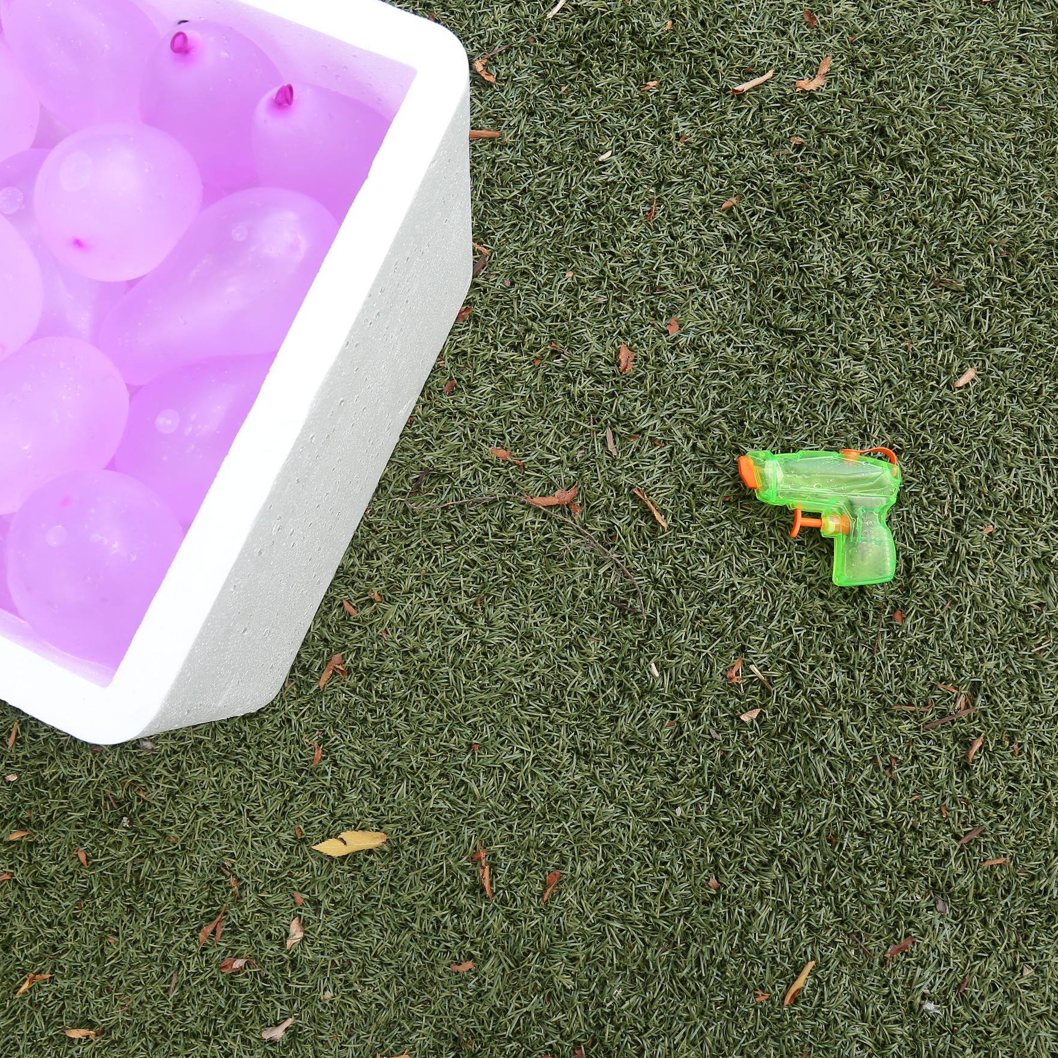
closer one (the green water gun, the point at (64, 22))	point at (64, 22)
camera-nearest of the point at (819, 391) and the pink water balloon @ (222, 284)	pink water balloon @ (222, 284)
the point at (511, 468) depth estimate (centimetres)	78
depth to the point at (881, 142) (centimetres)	81
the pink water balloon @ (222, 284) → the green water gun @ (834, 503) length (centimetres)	41
